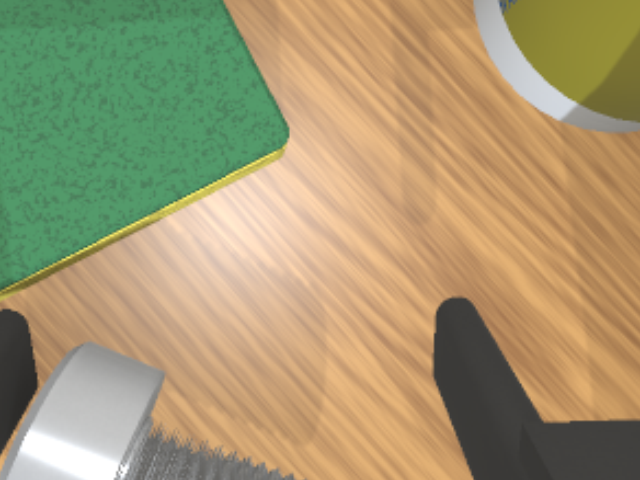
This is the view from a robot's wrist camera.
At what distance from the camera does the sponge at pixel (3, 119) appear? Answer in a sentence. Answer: The sponge at pixel (3, 119) lies at roughly 12.1 cm from the camera.
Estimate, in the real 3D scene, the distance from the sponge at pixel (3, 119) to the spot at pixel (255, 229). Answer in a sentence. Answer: The Euclidean distance from the sponge at pixel (3, 119) to the spot at pixel (255, 229) measures 6.1 cm.
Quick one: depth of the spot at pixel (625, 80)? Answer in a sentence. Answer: Looking through the camera, the spot at pixel (625, 80) is about 12.5 cm away.
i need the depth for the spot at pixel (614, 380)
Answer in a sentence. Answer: From the lens, the spot at pixel (614, 380) is about 16.3 cm away.
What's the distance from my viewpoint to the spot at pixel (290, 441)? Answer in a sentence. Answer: Judging by eye, the spot at pixel (290, 441) is 15.6 cm from the camera.
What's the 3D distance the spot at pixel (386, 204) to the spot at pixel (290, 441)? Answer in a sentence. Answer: The distance of the spot at pixel (386, 204) from the spot at pixel (290, 441) is about 6.0 cm.
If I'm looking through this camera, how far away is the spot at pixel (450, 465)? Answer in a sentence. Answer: From the lens, the spot at pixel (450, 465) is about 16.0 cm away.
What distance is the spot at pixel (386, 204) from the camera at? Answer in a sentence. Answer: Looking through the camera, the spot at pixel (386, 204) is about 15.7 cm away.
